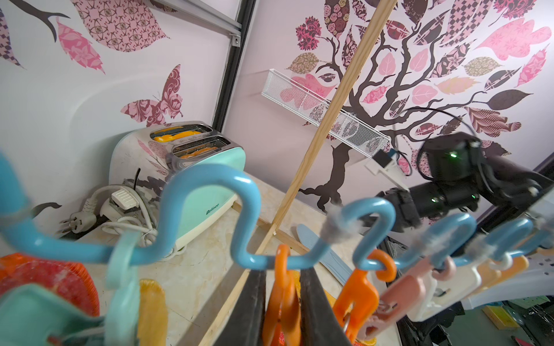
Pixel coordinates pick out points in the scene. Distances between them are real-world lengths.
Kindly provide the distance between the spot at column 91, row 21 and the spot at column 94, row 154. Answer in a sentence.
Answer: From the spot at column 91, row 21 to the spot at column 94, row 154 it is 8.7 inches.
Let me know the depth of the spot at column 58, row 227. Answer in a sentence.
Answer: The estimated depth of the spot at column 58, row 227 from the camera is 14.3 inches.
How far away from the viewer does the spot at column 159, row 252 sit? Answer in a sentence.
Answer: In this image, the depth of the spot at column 159, row 252 is roughly 3.0 inches.
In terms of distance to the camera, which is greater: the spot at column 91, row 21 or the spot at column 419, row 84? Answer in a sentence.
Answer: Of the spot at column 91, row 21 and the spot at column 419, row 84, the more distant from the viewpoint is the spot at column 419, row 84.
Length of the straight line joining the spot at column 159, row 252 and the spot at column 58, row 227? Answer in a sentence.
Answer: The spot at column 159, row 252 and the spot at column 58, row 227 are 18.6 inches apart.
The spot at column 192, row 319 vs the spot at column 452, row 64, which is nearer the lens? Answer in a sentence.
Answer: Between the spot at column 192, row 319 and the spot at column 452, row 64, the one closer to the camera is the spot at column 192, row 319.
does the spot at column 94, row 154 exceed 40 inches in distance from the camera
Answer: no
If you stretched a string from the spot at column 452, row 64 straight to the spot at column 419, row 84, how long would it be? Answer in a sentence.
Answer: The Euclidean distance from the spot at column 452, row 64 to the spot at column 419, row 84 measures 3.5 inches.
